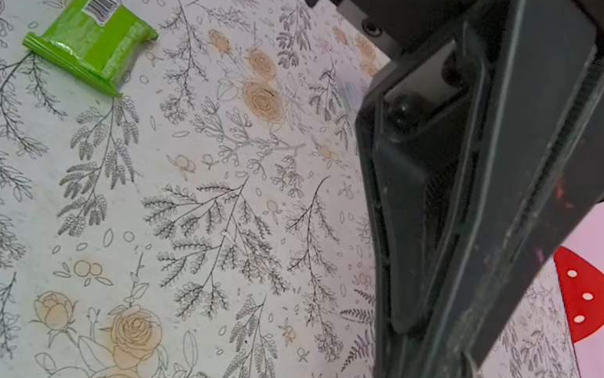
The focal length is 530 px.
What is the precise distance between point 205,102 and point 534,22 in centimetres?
35.8

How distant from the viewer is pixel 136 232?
34.9 centimetres

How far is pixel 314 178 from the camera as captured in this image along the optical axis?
0.468 m

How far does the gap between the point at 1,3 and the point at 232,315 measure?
21.9 centimetres

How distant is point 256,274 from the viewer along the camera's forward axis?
15.12 inches

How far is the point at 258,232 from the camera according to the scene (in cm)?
40.4

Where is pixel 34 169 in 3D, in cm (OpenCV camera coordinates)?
(-13.8, -0.7, 33.5)

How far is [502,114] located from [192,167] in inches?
12.69

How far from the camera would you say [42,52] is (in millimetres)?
365

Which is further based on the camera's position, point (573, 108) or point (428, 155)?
point (428, 155)

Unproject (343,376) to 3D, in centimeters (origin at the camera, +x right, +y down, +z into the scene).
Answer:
(3.1, 12.9, 38.1)

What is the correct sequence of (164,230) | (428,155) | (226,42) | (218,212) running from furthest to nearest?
1. (226,42)
2. (218,212)
3. (164,230)
4. (428,155)

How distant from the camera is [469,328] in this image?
0.090m

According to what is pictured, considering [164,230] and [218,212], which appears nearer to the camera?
[164,230]

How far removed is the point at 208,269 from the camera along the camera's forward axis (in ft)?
1.194

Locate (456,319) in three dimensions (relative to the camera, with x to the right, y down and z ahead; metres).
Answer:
(0.028, 0.022, 0.090)

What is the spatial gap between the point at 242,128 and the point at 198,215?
3.64 inches

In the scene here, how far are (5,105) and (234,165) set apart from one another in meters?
0.137

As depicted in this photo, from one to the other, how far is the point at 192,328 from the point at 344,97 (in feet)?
0.971

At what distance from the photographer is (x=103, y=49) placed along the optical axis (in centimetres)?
38.5

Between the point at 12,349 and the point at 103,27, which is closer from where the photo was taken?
the point at 12,349

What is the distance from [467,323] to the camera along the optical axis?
90mm

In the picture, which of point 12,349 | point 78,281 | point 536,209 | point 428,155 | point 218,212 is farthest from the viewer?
point 218,212
